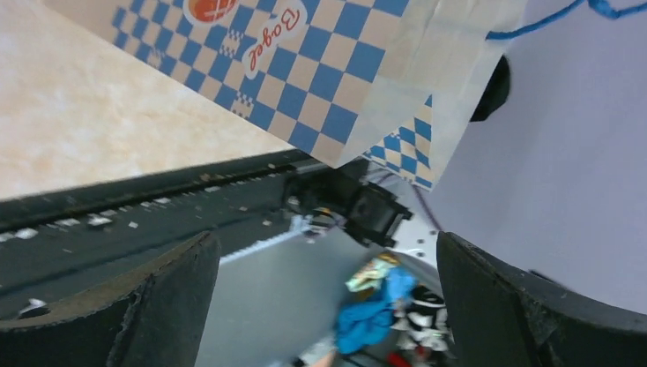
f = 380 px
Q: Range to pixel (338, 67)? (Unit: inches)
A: Roughly 6 in from the viewpoint.
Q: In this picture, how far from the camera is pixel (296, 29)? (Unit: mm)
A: The camera is 157 mm from pixel (296, 29).
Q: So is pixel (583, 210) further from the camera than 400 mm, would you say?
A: yes
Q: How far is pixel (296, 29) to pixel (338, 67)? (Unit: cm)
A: roughly 3 cm
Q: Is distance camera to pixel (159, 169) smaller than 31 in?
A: yes
